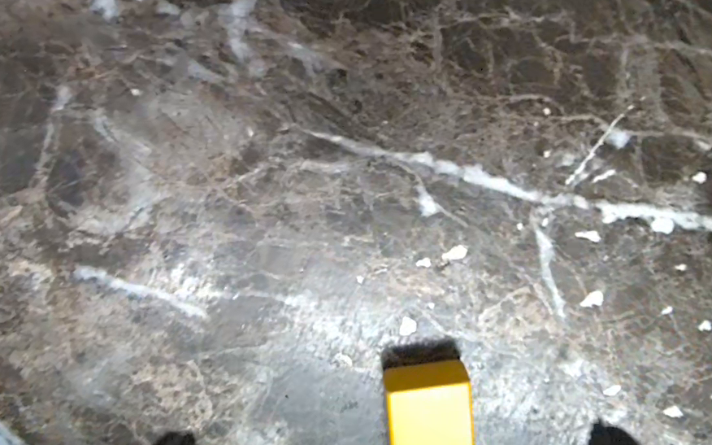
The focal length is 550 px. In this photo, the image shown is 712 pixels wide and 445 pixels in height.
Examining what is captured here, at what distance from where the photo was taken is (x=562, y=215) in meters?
0.195

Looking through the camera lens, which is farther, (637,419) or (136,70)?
(637,419)

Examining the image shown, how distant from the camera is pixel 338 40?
0.587 ft

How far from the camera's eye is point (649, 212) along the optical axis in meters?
0.195

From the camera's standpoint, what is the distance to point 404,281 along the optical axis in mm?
200

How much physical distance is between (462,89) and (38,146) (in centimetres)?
14.3

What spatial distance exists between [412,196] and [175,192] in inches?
3.21

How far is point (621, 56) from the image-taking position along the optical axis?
18.1 cm

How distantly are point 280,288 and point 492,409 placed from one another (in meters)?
0.090

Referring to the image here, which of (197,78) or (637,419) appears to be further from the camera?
(637,419)

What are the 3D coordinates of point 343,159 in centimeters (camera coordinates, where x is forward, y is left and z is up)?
(18.9, 0.4, 2.1)

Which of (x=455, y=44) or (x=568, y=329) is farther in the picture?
(x=568, y=329)

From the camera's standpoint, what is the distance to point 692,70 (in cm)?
18.2

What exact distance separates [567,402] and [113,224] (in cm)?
17.5

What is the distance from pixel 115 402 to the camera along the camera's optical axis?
0.688 ft

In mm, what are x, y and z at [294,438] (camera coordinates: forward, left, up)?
(214, 22, -72)

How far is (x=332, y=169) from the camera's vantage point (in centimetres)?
19.0

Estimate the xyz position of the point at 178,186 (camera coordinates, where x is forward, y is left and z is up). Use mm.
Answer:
(191, 60, 13)

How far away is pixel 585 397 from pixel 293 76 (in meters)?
0.155

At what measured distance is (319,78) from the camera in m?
0.182

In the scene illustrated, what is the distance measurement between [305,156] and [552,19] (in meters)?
0.096
